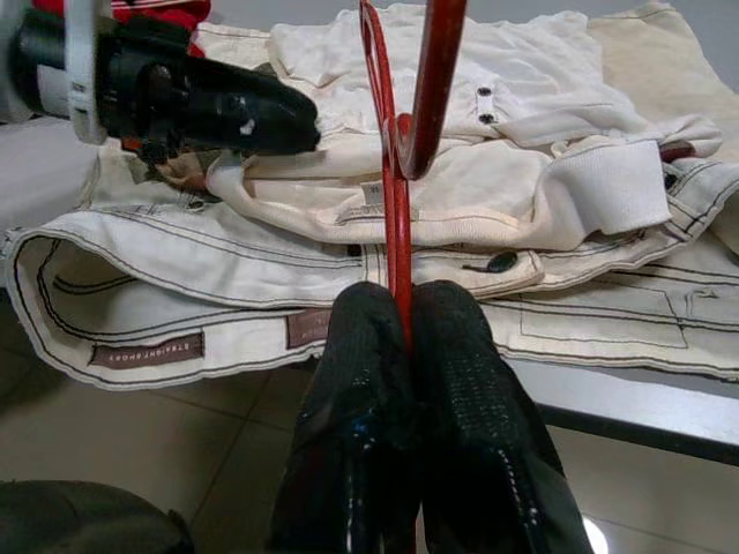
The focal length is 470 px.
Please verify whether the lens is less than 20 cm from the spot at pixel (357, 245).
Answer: No
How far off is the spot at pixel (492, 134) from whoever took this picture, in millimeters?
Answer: 304 mm
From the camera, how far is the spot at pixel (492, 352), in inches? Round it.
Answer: 3 in
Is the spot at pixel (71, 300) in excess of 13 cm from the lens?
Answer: Yes
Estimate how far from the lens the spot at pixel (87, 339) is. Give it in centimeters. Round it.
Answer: 23 cm
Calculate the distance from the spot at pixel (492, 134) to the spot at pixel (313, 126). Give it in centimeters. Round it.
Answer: 12 cm
